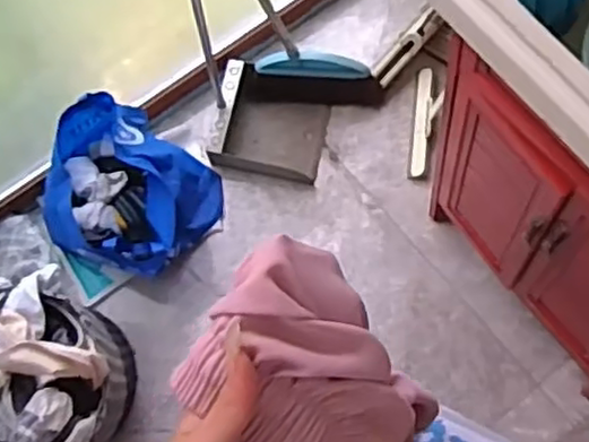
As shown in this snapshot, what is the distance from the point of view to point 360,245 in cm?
174.2

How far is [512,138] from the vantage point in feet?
3.39

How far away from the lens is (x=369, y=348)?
413 millimetres

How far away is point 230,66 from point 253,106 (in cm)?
10.8

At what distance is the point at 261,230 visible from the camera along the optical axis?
5.683ft

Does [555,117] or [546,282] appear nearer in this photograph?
[555,117]

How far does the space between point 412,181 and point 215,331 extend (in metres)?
1.36

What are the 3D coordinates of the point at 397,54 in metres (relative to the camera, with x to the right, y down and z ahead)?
(0.241, -0.389, 1.755)

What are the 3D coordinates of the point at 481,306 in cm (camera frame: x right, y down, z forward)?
(39.7, 18.3, 159.1)

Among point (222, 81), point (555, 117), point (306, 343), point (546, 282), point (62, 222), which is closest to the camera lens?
point (306, 343)

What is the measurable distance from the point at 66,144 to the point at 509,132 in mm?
989

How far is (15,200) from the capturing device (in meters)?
1.80

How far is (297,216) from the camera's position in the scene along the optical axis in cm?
174.9

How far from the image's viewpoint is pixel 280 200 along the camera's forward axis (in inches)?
69.22

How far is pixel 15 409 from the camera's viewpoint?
1.29m

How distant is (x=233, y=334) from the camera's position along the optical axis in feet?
1.23

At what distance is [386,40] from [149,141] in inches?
25.12

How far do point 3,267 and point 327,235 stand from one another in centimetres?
71.7

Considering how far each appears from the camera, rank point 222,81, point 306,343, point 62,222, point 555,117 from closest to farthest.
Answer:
point 306,343, point 555,117, point 62,222, point 222,81

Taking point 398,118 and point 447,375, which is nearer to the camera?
point 447,375

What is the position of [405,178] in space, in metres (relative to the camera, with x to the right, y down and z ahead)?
(0.255, -0.099, 1.724)

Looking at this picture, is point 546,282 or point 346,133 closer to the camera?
point 546,282

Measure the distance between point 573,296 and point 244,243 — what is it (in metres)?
0.75
